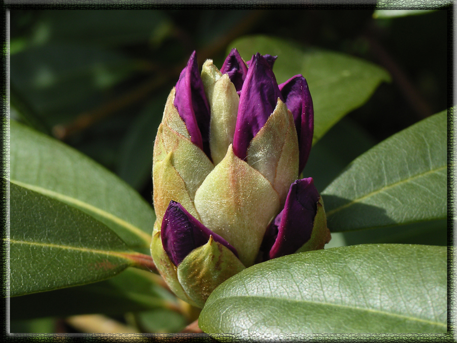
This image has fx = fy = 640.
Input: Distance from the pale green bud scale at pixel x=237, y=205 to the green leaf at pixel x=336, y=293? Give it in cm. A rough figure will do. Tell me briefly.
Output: About 3 cm.
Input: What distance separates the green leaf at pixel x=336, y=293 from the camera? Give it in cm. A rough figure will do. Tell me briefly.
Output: 12 cm.
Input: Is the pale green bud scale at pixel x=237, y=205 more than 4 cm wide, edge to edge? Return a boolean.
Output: false
